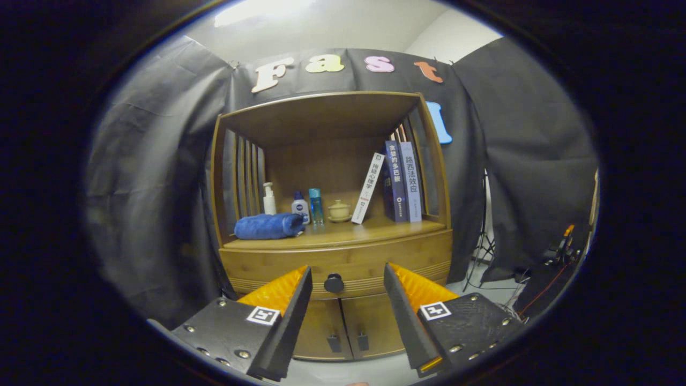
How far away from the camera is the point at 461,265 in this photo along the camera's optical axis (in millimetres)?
949

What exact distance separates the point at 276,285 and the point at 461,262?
4.095 ft

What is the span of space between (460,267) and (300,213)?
1.132 m

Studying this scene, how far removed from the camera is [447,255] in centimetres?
34.4

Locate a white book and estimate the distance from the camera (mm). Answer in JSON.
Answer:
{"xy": [368, 187], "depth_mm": 518}

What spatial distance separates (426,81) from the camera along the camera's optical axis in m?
0.798

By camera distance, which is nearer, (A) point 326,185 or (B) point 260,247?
(B) point 260,247

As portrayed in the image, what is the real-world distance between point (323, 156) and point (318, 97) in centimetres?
34.9

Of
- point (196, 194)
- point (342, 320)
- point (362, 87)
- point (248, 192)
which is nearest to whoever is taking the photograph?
point (342, 320)

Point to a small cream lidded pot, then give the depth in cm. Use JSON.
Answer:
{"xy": [339, 210], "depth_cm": 58.4}

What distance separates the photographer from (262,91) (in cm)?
74.1

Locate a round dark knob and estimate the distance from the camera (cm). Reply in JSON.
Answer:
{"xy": [334, 283], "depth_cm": 30.2}

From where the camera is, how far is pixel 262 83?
745mm

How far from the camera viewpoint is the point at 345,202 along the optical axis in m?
0.690

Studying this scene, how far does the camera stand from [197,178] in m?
0.603

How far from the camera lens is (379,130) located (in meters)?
0.607

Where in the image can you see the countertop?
(375, 228)

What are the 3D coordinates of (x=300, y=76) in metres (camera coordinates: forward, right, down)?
(0.757, -0.269, -0.835)

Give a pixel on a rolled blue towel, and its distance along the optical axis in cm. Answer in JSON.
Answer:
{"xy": [268, 227], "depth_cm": 38.7}

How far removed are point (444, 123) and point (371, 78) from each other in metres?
0.513

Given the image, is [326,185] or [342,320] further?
[326,185]

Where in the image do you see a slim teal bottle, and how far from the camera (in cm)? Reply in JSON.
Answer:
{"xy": [315, 205], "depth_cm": 60.1}

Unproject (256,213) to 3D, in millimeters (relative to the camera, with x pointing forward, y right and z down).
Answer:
(543, -308, 52)
